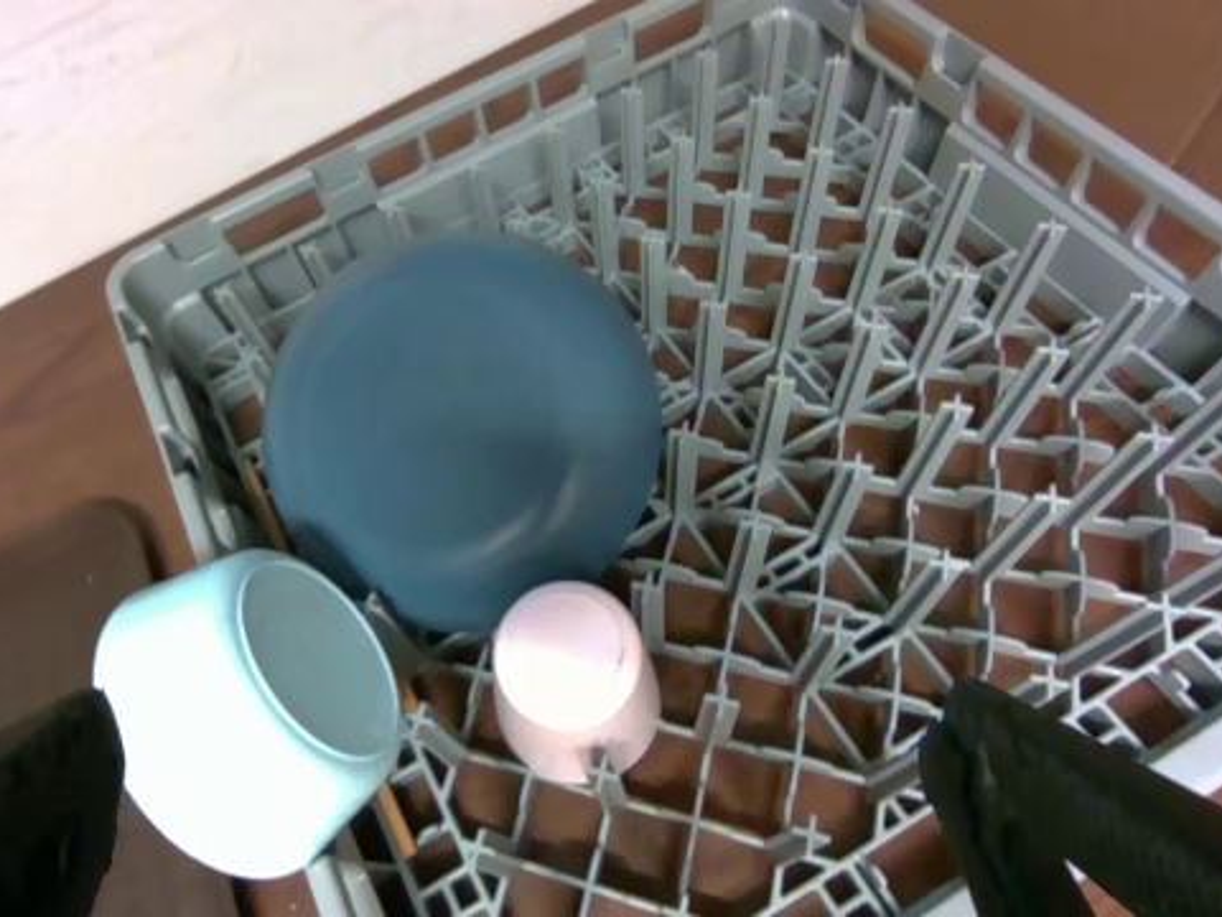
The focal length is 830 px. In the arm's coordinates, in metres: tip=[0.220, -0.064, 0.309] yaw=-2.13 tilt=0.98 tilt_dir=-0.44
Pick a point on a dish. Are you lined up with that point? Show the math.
Dish: pixel (464, 429)
Going straight down, the gripper lands at: (633, 897)
Error right in the image: about -0.058 m
Error up in the image: about 0.175 m
Image right, in the arm's axes = (cos(yaw), sin(yaw)) = (cos(-2.13), sin(-2.13)) = (-0.531, -0.848)
Image up, in the arm's axes = (-sin(yaw), cos(yaw)) = (0.848, -0.531)
Move = error right * image right + error up * image up = -0.058 * (-0.531, -0.848) + 0.175 * (0.848, -0.531) = (0.179, -0.044) m
Goal = tip + move = (0.220, -0.064) + (0.179, -0.044) = (0.399, -0.108) m
Length of the move = sqrt(0.179^2 + (-0.044)^2) = 0.184 m
Lined up (within 0.02 m)? 0.184 >= 0.02, so no
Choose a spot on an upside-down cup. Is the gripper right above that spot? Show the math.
Upside-down cup: pixel (576, 676)
Going straight down, the gripper lands at: (633, 897)
Error right in the image: about -0.012 m
Error up in the image: about 0.069 m
Image right, in the arm's axes = (cos(yaw), sin(yaw)) = (cos(-2.13), sin(-2.13)) = (-0.531, -0.848)
Image up, in the arm's axes = (-sin(yaw), cos(yaw)) = (0.848, -0.531)
Move = error right * image right + error up * image up = -0.012 * (-0.531, -0.848) + 0.069 * (0.848, -0.531) = (0.065, -0.026) m
Goal = tip + move = (0.220, -0.064) + (0.065, -0.026) = (0.285, -0.090) m
Length of the move = sqrt(0.065^2 + (-0.026)^2) = 0.070 m
Lined up (within 0.02 m)? 0.070 >= 0.02, so no
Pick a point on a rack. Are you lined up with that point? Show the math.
Rack: pixel (520, 841)
Going straight down, the gripper lands at: (633, 897)
Error right in the image: about -0.051 m
Error up in the image: about 0.023 m
Image right, in the arm's axes = (cos(yaw), sin(yaw)) = (cos(-2.13), sin(-2.13)) = (-0.531, -0.848)
Image up, in the arm's axes = (-sin(yaw), cos(yaw)) = (0.848, -0.531)
Move = error right * image right + error up * image up = -0.051 * (-0.531, -0.848) + 0.023 * (0.848, -0.531) = (0.047, 0.031) m
Goal = tip + move = (0.220, -0.064) + (0.047, 0.031) = (0.267, -0.033) m
Length of the move = sqrt(0.047^2 + 0.031^2) = 0.056 m
Lined up (within 0.02 m)? 0.056 >= 0.02, so no
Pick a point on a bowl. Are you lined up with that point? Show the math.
Bowl: pixel (253, 714)
Going straight down, the gripper lands at: (633, 897)
Error right in the image: about -0.109 m
Error up in the image: about 0.043 m
Image right, in the arm's axes = (cos(yaw), sin(yaw)) = (cos(-2.13), sin(-2.13)) = (-0.531, -0.848)
Image up, in the arm's axes = (-sin(yaw), cos(yaw)) = (0.848, -0.531)
Move = error right * image right + error up * image up = -0.109 * (-0.531, -0.848) + 0.043 * (0.848, -0.531) = (0.094, 0.070) m
Goal = tip + move = (0.220, -0.064) + (0.094, 0.070) = (0.314, 0.006) m
Length of the move = sqrt(0.094^2 + 0.070^2) = 0.117 m
Lined up (within 0.02 m)? 0.117 >= 0.02, so no
